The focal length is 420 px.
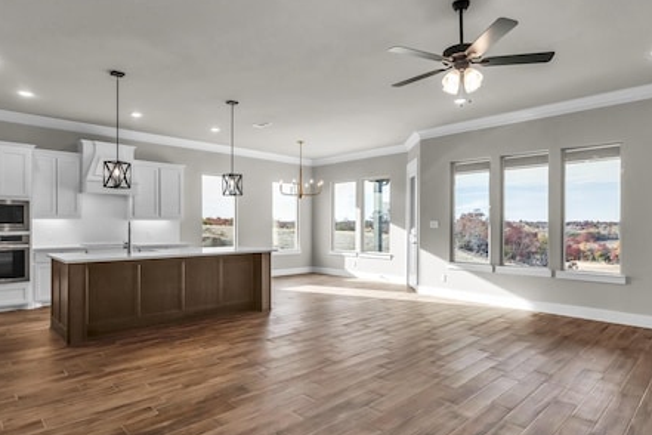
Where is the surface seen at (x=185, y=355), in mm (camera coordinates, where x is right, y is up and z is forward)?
(-1350, -1330, 3974)

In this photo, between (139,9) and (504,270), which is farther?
(504,270)

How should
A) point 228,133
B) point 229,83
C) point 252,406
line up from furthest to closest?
point 228,133, point 229,83, point 252,406

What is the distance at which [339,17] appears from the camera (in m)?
3.40

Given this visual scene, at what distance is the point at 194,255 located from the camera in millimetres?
5419

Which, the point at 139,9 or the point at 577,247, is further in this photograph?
the point at 577,247

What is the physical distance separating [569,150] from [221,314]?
5.38 meters

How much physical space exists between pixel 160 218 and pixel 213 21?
16.0 feet

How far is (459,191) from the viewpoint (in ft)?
23.5

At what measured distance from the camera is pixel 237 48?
3988mm

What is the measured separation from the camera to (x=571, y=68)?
452 cm

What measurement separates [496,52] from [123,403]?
4.38 metres

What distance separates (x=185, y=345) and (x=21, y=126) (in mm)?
4727

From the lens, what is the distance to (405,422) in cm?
265

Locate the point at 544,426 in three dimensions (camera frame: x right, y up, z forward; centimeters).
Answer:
(138, -132, 261)

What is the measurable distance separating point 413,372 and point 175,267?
10.9 feet

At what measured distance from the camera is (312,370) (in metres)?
3.56

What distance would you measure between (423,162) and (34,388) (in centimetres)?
634

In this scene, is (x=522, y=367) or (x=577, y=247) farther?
(x=577, y=247)

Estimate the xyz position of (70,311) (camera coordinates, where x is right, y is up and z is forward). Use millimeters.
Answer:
(-2661, -979, 4306)

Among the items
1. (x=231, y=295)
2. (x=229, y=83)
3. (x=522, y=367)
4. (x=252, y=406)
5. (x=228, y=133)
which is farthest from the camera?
(x=228, y=133)

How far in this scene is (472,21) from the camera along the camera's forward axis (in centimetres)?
342

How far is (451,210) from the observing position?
7.16 m
